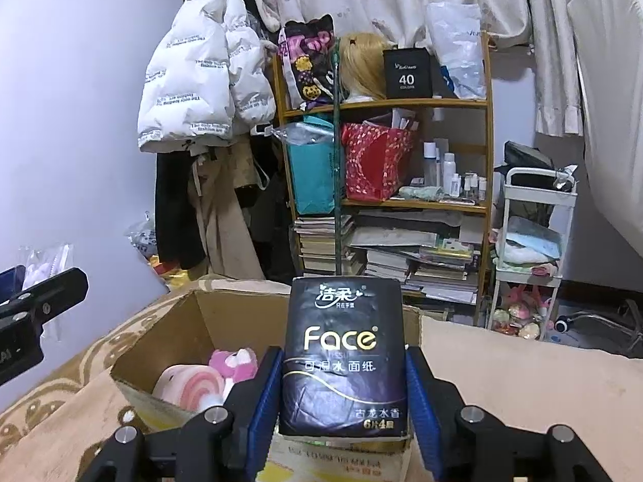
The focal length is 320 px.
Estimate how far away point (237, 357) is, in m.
0.292
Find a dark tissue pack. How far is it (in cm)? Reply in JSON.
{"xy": [343, 367], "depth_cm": 10.7}
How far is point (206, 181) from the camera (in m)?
1.011
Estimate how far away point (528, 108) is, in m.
0.873
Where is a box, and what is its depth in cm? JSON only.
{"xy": [406, 67], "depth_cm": 78.2}
